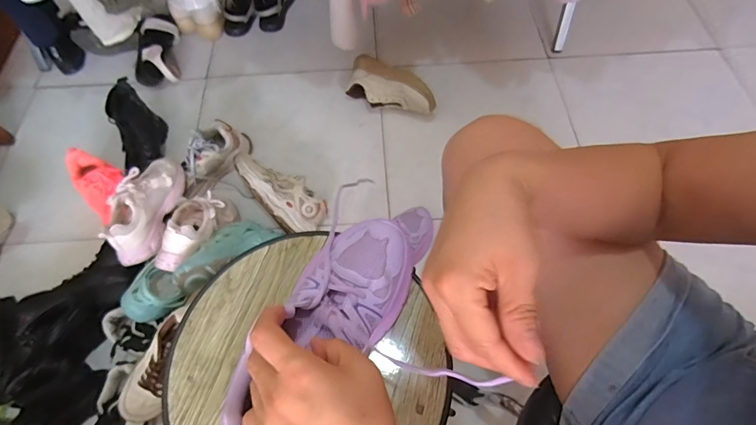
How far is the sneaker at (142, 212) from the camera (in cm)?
79.7
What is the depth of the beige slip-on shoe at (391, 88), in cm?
101.8
